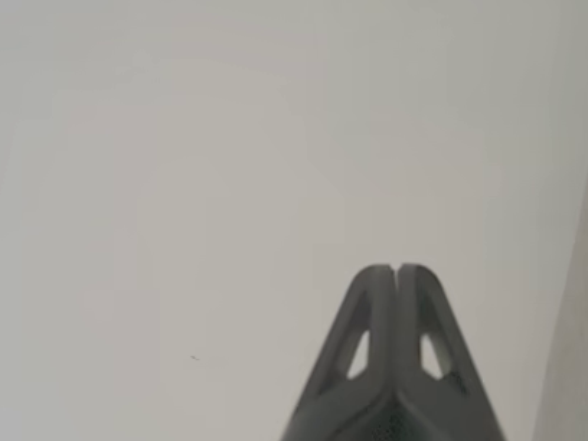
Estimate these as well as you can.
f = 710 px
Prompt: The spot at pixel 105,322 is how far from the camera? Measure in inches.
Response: 26in

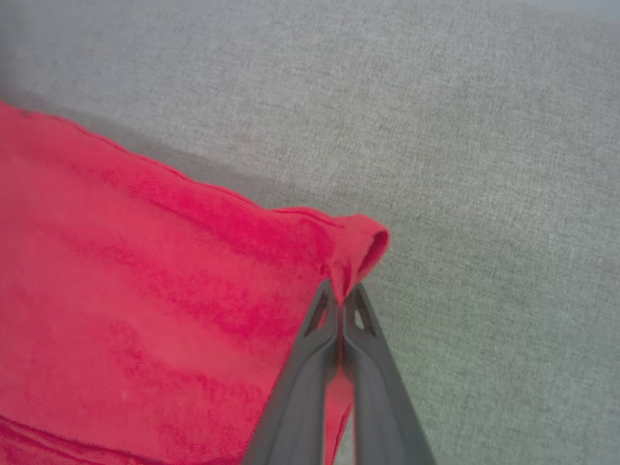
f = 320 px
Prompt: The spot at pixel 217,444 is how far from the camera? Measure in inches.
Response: 5in

